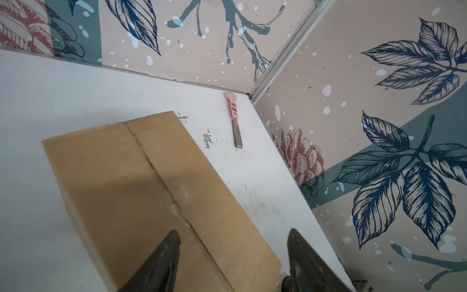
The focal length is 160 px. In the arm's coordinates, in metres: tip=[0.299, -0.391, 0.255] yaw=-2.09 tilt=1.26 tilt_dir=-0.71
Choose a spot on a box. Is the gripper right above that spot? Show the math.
Box: pixel (141, 186)
Spot straight below the gripper: (182, 262)
Gap right in the picture ≈ -0.054 m
Gap up in the picture ≈ 0.056 m
Picture right, in the arm's axes = (cos(yaw), sin(yaw)) = (cos(-2.09), sin(-2.09)) = (-0.496, -0.868)
Picture up, in the arm's axes = (-sin(yaw), cos(yaw)) = (0.868, -0.496)
Move = gap right × picture right + gap up × picture up = -0.054 × (-0.496, -0.868) + 0.056 × (0.868, -0.496) = (0.075, 0.019) m
New position = tip + move = (0.299, -0.391) + (0.075, 0.019) = (0.374, -0.372) m
Distance to move = √(0.075² + 0.019²) = 0.077 m
Lined up (within 0.02 m)? 0.077 ≥ 0.02, so no
